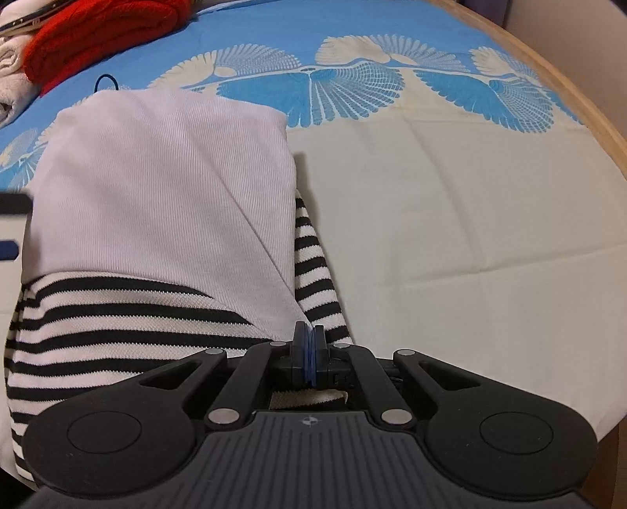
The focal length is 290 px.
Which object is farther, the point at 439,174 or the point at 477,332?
the point at 439,174

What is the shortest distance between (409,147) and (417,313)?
17.4 cm

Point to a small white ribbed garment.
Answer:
(164, 187)

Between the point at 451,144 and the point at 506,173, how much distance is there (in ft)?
0.225

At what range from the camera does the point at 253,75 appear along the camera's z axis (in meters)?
0.363

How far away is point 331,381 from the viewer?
0.293 ft

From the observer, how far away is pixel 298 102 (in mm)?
316

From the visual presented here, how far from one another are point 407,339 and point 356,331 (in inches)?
1.36

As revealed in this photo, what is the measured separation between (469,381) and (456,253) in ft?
0.539

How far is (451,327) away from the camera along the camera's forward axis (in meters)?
0.184

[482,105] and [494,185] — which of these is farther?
[482,105]

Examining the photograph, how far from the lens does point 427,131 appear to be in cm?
28.3

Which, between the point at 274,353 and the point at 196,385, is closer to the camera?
the point at 196,385

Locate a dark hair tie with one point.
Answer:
[107,82]

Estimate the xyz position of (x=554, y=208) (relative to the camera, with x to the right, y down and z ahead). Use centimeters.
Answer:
(26.1, -6.0, 23.2)

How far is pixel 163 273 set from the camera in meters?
0.127

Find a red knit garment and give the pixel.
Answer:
(98,31)

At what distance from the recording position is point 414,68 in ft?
1.190

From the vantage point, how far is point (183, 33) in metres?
0.543

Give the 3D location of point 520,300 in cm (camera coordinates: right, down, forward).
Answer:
(16.6, 2.9, 19.0)
